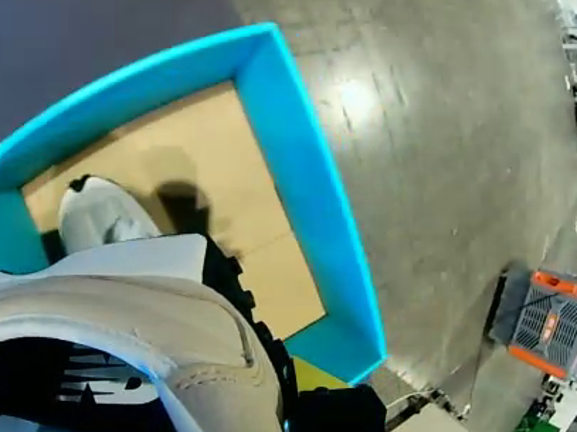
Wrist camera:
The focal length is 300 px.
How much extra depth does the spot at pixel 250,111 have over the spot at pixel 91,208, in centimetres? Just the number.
9.6
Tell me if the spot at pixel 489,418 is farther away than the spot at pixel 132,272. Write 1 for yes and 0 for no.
1
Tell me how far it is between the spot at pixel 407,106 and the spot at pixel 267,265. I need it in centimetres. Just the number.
145.6
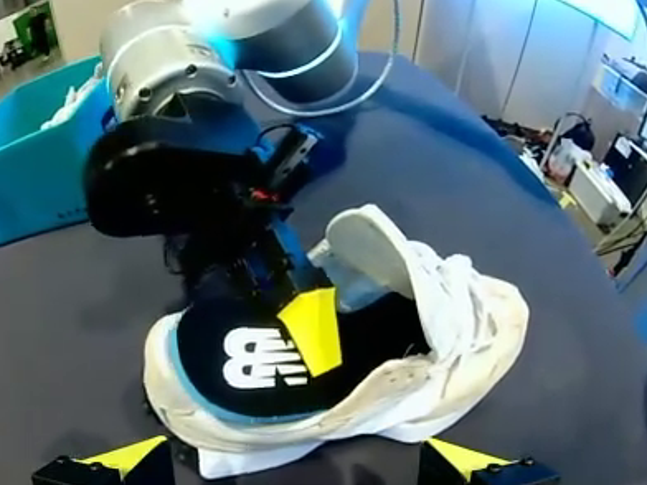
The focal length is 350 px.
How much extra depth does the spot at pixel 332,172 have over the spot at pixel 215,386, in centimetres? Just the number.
29.6
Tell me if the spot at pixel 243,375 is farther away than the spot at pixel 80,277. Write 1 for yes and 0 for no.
0
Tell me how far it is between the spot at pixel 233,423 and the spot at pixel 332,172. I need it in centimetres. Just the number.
35.0
